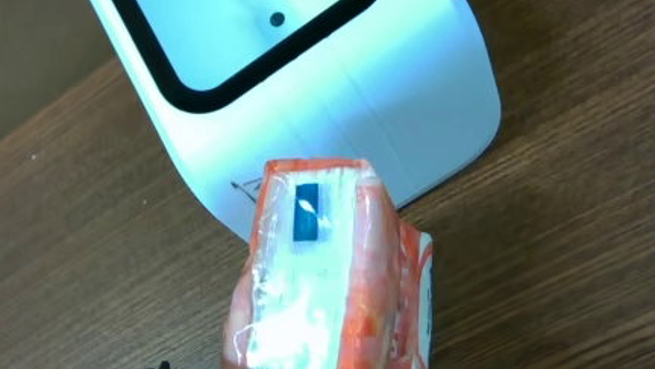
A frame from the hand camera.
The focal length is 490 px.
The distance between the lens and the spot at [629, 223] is 14.4 cm.
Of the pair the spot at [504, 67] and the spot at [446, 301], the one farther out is the spot at [504, 67].
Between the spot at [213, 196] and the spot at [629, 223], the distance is 12.2 cm.
